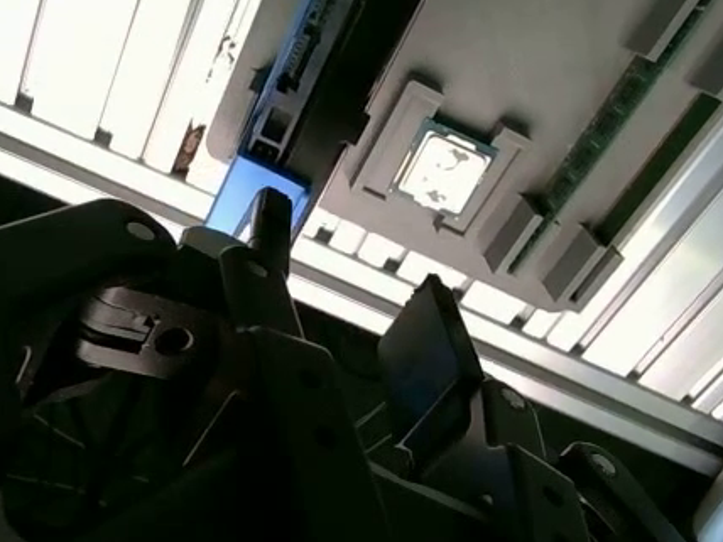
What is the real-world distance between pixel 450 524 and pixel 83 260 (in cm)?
6.3

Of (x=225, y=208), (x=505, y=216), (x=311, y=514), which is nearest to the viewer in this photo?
(x=311, y=514)

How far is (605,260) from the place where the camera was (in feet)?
1.090

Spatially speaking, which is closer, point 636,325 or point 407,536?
point 407,536

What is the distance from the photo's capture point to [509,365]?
15.43 inches

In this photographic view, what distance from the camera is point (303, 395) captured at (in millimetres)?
87

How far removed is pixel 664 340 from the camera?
1.274 feet

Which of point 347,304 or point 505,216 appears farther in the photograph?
point 347,304

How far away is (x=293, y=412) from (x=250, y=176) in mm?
94

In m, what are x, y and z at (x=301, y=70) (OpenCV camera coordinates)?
(-0.014, -0.047, 0.159)

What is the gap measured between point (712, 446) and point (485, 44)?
0.958 ft

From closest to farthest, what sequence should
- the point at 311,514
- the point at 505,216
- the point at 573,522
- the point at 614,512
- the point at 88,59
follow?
1. the point at 311,514
2. the point at 573,522
3. the point at 614,512
4. the point at 88,59
5. the point at 505,216

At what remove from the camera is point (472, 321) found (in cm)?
37.6

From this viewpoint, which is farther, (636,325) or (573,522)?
(636,325)

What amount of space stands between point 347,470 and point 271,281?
0.151 ft

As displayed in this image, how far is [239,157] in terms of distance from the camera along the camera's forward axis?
16.4 centimetres

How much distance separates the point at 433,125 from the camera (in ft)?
1.006

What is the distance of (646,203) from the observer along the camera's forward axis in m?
0.328

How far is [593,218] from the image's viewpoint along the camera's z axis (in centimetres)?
34.3

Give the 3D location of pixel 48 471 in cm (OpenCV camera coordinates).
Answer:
(-72.3, 46.4, 144.6)

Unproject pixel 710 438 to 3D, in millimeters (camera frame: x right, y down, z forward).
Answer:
(212, 103, 423)

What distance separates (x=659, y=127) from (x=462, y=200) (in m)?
0.094

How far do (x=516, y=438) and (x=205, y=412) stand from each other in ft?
0.174
